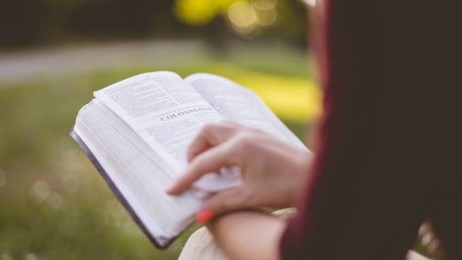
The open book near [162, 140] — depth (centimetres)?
73.9 cm
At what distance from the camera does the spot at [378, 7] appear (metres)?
0.534 m
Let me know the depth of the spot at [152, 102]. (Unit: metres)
0.813 m
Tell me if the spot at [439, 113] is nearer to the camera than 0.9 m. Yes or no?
yes
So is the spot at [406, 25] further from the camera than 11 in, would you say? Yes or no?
yes
